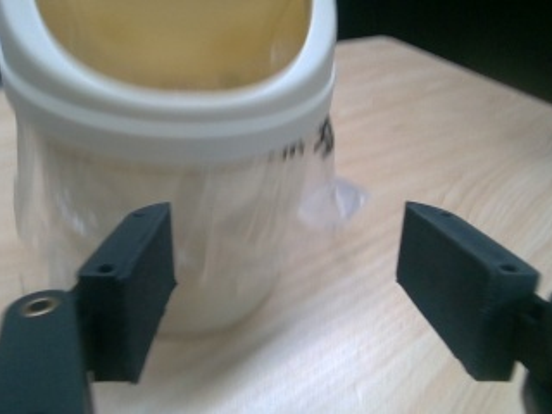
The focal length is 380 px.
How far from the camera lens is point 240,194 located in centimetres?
14.0

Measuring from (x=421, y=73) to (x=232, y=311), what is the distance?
1.699 feet

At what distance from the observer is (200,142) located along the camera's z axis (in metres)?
0.12

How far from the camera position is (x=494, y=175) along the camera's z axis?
38.2cm

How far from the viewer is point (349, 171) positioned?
0.35 m

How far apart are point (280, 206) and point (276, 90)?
0.173 ft

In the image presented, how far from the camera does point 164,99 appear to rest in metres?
0.11

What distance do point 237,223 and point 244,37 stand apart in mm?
87

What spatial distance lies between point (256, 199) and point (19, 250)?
175mm

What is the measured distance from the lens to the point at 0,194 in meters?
0.26

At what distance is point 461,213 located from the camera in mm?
326

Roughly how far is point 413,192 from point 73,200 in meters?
0.28

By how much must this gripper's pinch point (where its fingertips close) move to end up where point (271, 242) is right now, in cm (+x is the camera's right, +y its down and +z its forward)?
(-0.3, 0.8, 5.4)

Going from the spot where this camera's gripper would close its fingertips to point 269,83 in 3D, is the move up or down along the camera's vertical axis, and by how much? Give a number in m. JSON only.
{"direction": "up", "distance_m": 0.048}

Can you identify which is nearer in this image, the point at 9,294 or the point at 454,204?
the point at 9,294

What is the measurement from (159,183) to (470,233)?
9.2 cm

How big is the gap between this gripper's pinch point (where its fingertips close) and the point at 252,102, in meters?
0.04

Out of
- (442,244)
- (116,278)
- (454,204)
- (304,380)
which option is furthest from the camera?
(454,204)

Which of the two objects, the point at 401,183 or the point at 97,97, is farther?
the point at 401,183

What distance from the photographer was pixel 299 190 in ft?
0.54

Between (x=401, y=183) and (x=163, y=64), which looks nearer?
(x=163, y=64)

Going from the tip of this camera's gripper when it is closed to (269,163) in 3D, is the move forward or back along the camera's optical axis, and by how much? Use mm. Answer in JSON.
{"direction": "forward", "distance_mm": 26}

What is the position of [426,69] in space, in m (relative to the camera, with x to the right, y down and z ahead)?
(0.233, -0.213, 0.597)

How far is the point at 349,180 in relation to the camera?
0.34 m

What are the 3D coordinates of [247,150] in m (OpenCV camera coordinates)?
(-0.010, -0.019, 0.127)

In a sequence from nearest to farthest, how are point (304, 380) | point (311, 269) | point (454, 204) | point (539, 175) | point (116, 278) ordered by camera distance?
1. point (116, 278)
2. point (304, 380)
3. point (311, 269)
4. point (454, 204)
5. point (539, 175)

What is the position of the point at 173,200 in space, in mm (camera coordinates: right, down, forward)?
(-36, -2, 129)
